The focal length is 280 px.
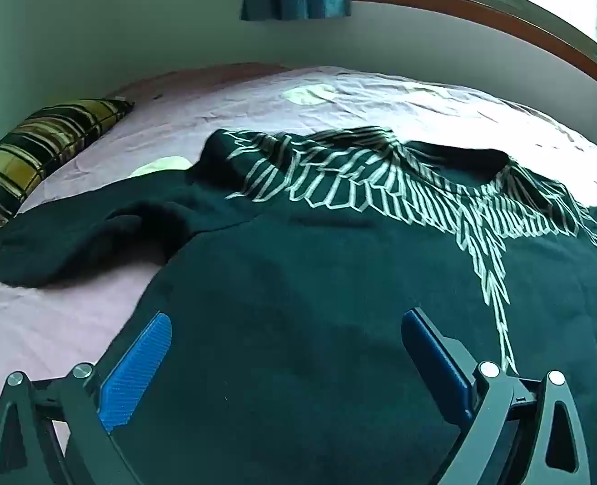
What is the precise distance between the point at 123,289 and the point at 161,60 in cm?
81.3

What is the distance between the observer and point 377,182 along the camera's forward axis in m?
0.273

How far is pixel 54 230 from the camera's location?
9.62 inches

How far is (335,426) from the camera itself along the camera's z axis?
0.420ft

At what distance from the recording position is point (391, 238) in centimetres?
22.6

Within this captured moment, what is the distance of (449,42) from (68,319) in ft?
2.946

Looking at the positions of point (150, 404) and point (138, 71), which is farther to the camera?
point (138, 71)

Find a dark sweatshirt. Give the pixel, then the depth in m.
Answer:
[310,302], 0.185 m

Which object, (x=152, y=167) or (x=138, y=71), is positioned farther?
(x=138, y=71)

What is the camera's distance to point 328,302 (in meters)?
0.185

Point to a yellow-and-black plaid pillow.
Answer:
[42, 148]

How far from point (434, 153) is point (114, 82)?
101.4 centimetres

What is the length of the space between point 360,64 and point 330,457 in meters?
0.779

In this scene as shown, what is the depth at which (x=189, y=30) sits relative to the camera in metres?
0.589

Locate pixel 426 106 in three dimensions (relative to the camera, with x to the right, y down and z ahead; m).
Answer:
(0.240, -0.249, 0.434)

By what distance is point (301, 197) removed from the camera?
26.5 centimetres

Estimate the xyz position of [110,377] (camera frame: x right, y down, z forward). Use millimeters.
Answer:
(-54, 40, 61)

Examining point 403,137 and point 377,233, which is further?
point 403,137

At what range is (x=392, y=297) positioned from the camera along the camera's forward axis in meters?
0.187
